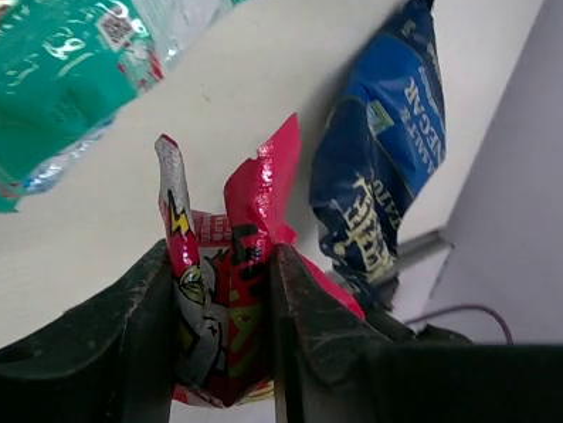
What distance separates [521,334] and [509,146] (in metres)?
0.27

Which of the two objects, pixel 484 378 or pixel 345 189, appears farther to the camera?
pixel 345 189

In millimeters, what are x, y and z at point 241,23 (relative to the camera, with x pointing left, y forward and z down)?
(20, 277, -95)

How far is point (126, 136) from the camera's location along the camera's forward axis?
0.823 feet

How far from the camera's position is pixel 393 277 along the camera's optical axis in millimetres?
694

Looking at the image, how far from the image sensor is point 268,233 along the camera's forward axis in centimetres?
13.1

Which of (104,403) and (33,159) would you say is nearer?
(104,403)

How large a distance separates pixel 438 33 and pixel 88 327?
0.46 m

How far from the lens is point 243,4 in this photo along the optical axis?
272 mm

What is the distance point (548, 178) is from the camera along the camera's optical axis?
0.76 m

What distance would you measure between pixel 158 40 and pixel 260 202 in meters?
0.10

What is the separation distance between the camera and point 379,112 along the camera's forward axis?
37.0cm

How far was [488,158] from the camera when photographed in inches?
31.29

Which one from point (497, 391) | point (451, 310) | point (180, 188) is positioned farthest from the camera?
point (451, 310)

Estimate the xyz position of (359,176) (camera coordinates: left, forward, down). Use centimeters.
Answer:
(-4.6, 33.5, -2.1)

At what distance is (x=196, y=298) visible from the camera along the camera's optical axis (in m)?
0.12

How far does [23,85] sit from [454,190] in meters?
0.65

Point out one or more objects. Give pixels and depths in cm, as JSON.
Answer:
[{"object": "small pink wrapper", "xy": [223, 257], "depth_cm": 13.0}]
